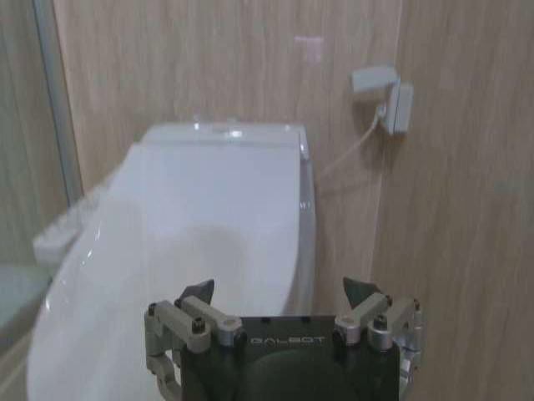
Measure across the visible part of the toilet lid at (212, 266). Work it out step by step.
Real span ≈ 34.6 cm
Opposite edges: (62, 266), (294, 266)
Span in pixels = 294 - 62 = 232 px
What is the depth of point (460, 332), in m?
0.503
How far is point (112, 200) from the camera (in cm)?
49.6
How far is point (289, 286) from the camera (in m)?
0.370
